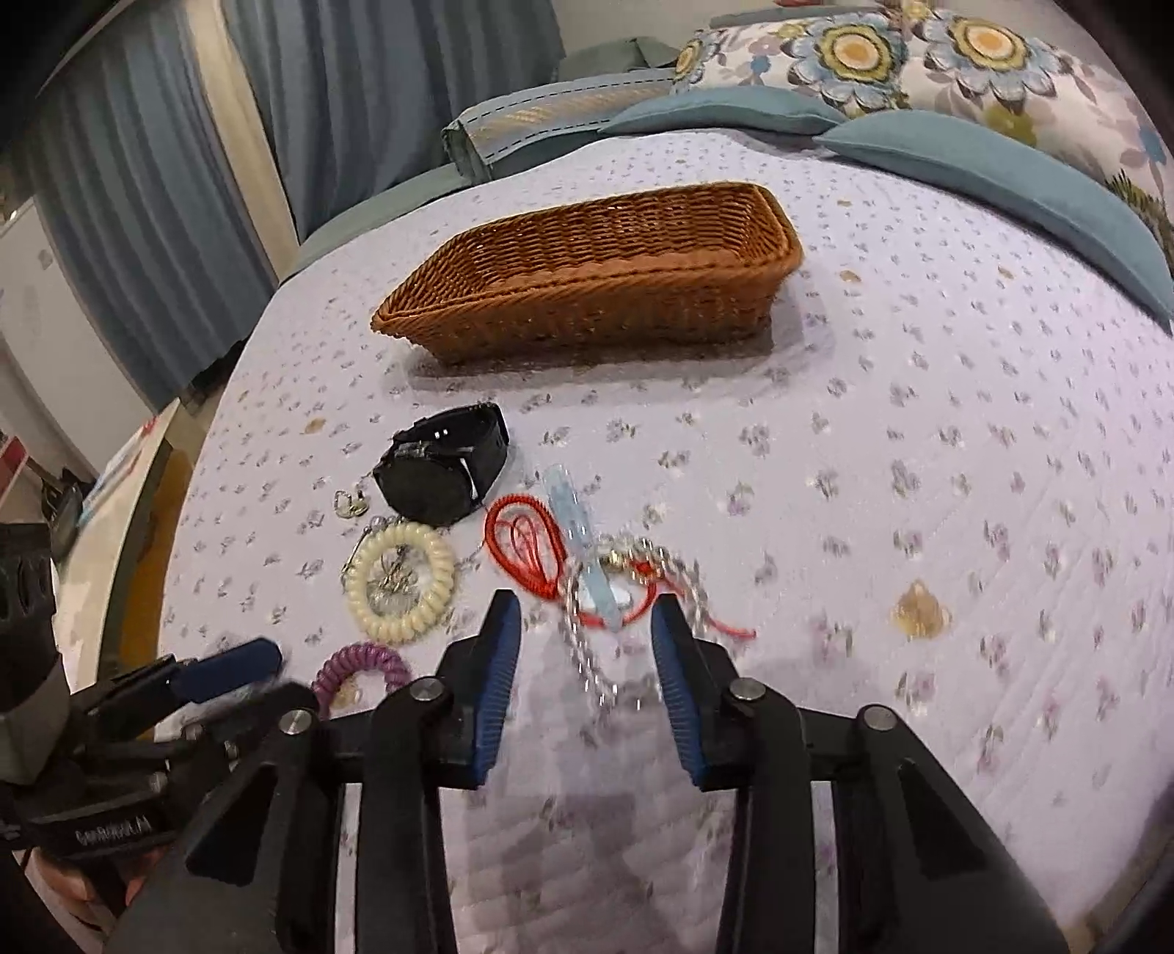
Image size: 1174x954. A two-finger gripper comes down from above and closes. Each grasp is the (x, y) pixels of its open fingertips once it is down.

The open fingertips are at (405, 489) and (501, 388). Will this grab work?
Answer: No

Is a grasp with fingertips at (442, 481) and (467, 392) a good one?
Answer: No

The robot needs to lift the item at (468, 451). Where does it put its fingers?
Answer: [[379, 509], [517, 435]]

